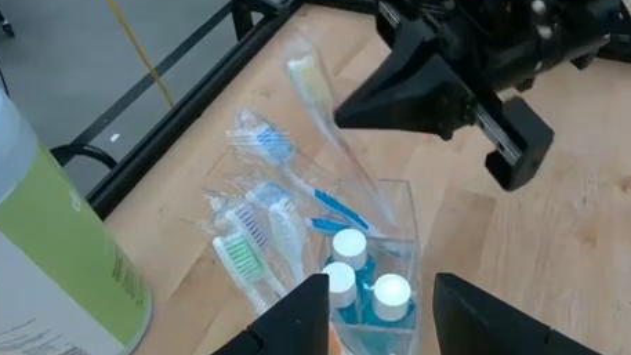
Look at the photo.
The camera's distance to the white cap at (391, 286) comes out to 27.3 centimeters.
The sideways correction needed to align the end effector with the white cap at (391, 286) is 2.2 centimeters right.
